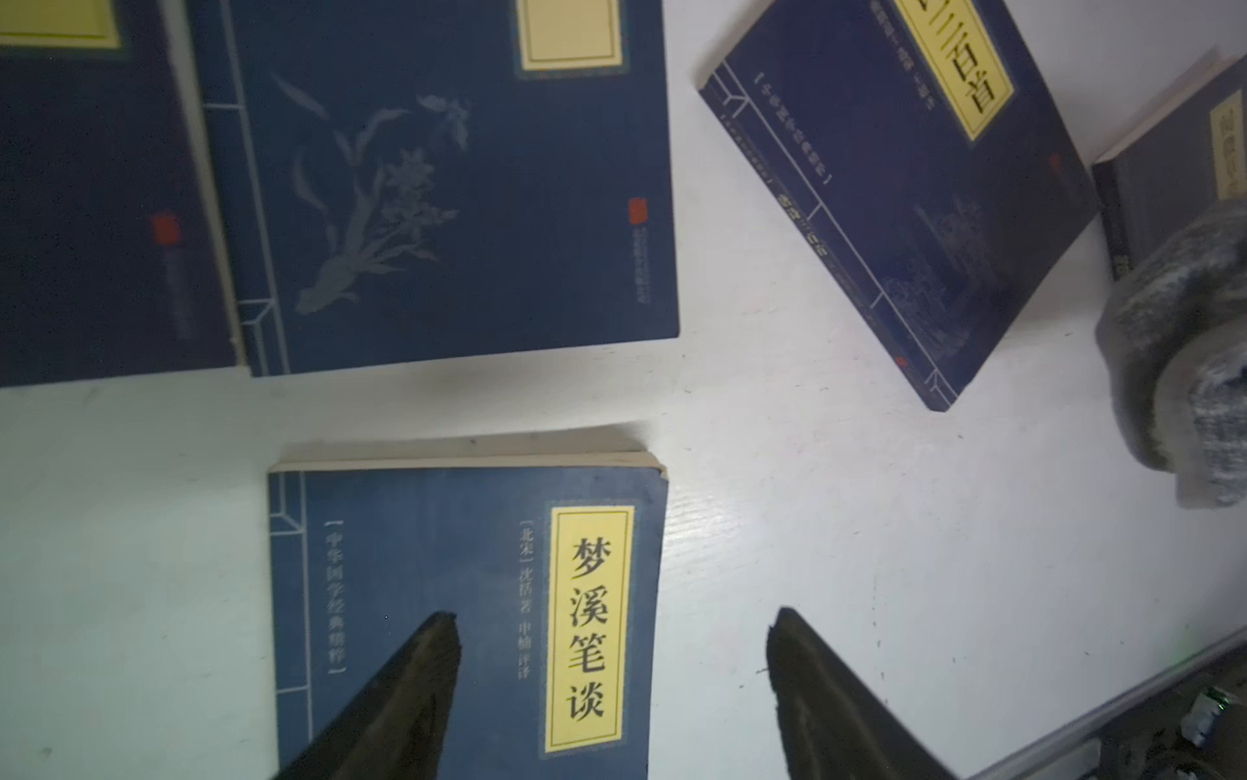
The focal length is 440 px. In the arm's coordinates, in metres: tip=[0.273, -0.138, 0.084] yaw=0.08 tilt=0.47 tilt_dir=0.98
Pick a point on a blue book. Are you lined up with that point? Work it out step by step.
Blue book: at (513, 543)
Spot straight below the gripper: (561, 512)
Offset right in the image ~ -0.018 m
Offset up in the image ~ -0.011 m
Image right, in the arm's axes = (cos(yaw), sin(yaw)) = (cos(0.08), sin(0.08)) = (0.997, 0.080)
Image up, in the arm's axes = (-sin(yaw), cos(yaw)) = (-0.080, 0.997)
Move = offset right * image right + offset up * image up = -0.018 * (0.997, 0.080) + (-0.011) * (-0.080, 0.997) = (-0.017, -0.012) m
Target = tip + move = (0.273, -0.138) + (-0.017, -0.012) = (0.256, -0.150) m
Distance to move = sqrt((-0.017)**2 + (-0.012)**2) = 0.021 m
Lined up (within 0.02 m)? 0.021 >= 0.02, so no
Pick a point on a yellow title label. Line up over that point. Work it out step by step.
Yellow title label: at (591, 532)
Spot straight below the gripper: (561, 512)
Offset right in the image ~ 0.011 m
Offset up in the image ~ -0.009 m
Image right, in the arm's axes = (cos(yaw), sin(yaw)) = (cos(0.08), sin(0.08)) = (0.997, 0.080)
Image up, in the arm's axes = (-sin(yaw), cos(yaw)) = (-0.080, 0.997)
Move = offset right * image right + offset up * image up = 0.011 * (0.997, 0.080) + (-0.009) * (-0.080, 0.997) = (0.012, -0.008) m
Target = tip + move = (0.273, -0.138) + (0.012, -0.008) = (0.285, -0.146) m
Distance to move = sqrt(0.012**2 + (-0.008)**2) = 0.014 m
Already lined up (within 0.02 m)? 0.014 < 0.02, so yes
